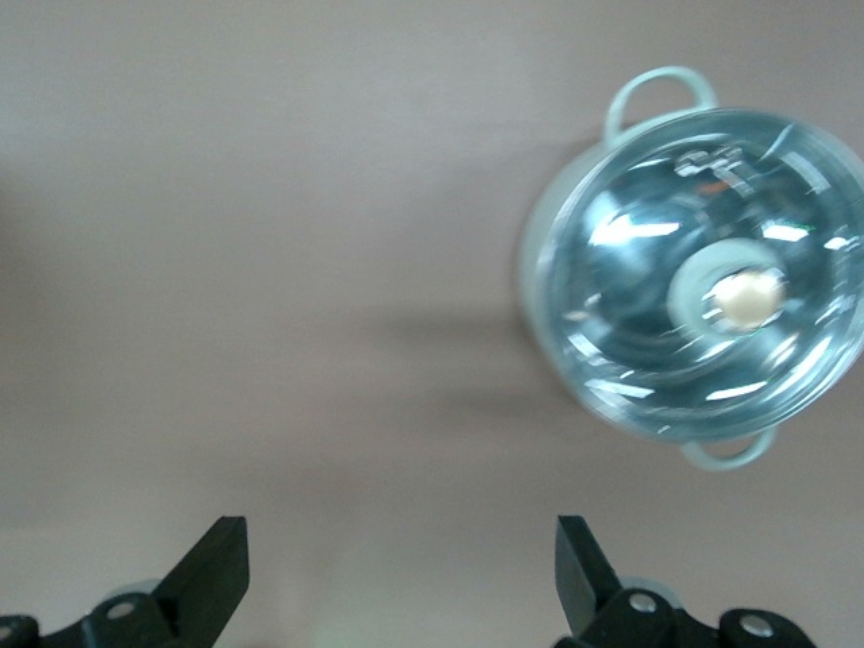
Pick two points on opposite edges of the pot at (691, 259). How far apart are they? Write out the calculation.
True span ≈ 24.2 cm
Edge pixels: (624, 428), (778, 114)
Span in pixels = √((778 − 624)² + (428 − 114)²) = 350 px
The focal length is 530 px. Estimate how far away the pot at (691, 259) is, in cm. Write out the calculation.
Distance = focal length × true span / span in pixels = 530 × 24.2 / 350 = 36.6 cm
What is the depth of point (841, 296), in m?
0.386
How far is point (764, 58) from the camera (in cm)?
45.3
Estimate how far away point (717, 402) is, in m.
0.434
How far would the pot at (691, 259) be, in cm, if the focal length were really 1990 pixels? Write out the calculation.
Distance = focal length × true span / span in pixels = 1990 × 24.2 / 350 = 137.6 cm
